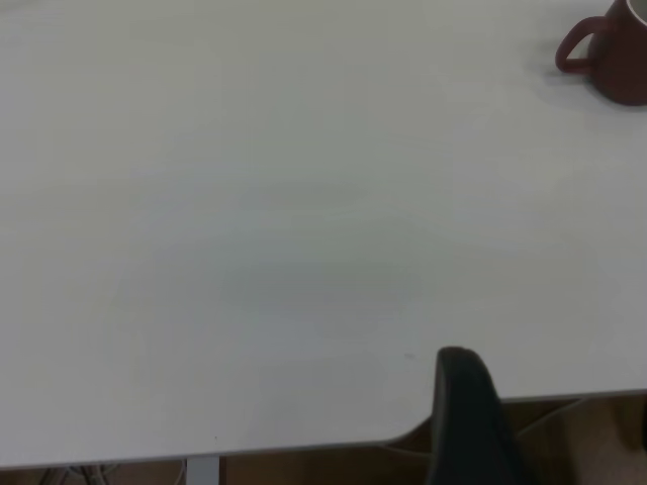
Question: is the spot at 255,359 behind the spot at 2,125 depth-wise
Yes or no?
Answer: No

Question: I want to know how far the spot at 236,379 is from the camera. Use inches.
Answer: 17.2 in

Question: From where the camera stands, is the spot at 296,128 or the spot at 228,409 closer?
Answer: The spot at 228,409

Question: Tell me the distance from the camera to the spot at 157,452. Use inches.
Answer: 16.4 in

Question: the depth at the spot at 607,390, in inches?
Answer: 17.1 in

